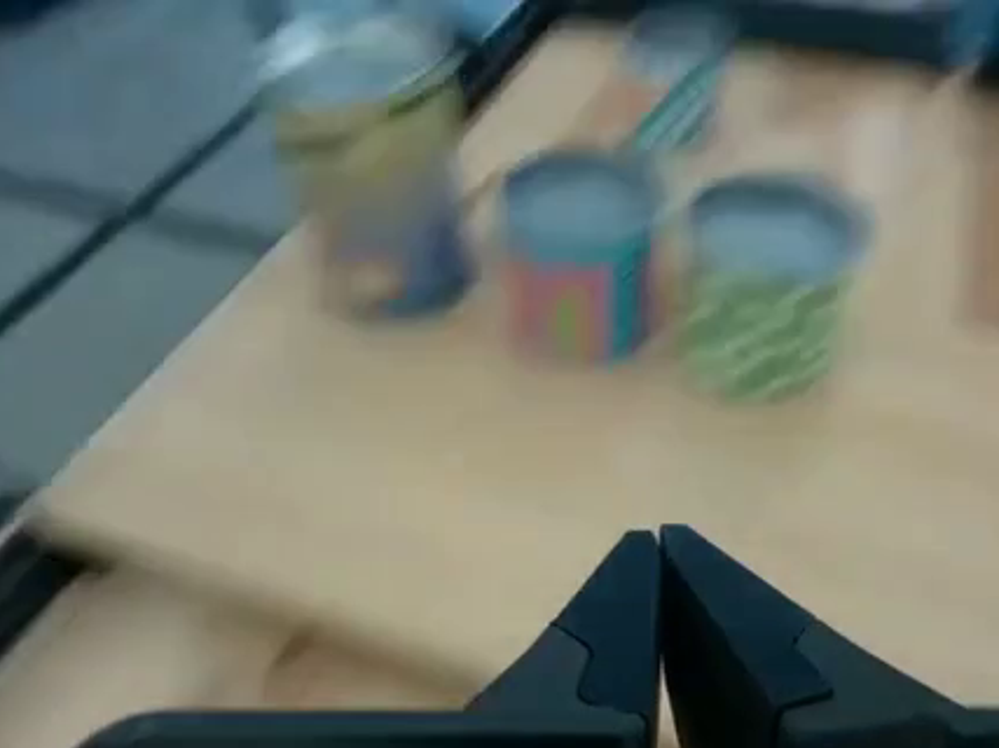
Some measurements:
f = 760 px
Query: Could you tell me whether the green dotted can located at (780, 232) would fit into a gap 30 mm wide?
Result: No.
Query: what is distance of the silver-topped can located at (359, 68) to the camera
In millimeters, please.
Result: Approximately 250 mm.
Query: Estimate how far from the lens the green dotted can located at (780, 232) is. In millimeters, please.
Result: Approximately 272 mm.
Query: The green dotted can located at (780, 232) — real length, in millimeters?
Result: Approximately 82 mm.
